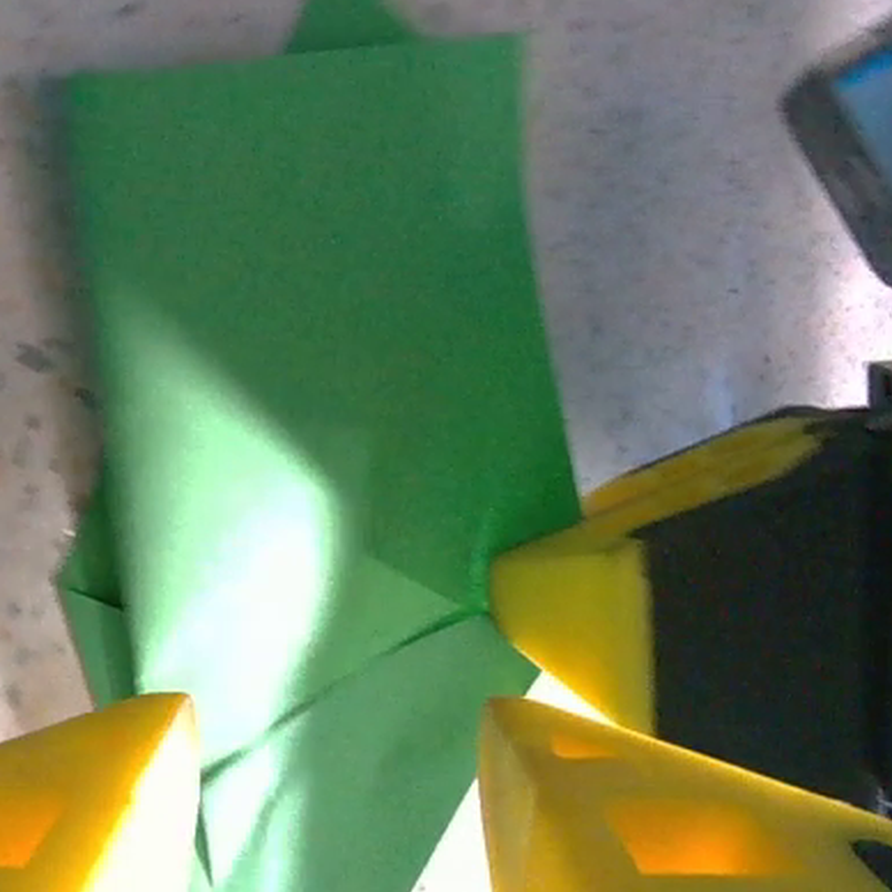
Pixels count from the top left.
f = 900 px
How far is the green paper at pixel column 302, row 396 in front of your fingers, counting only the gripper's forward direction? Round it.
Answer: 2 inches
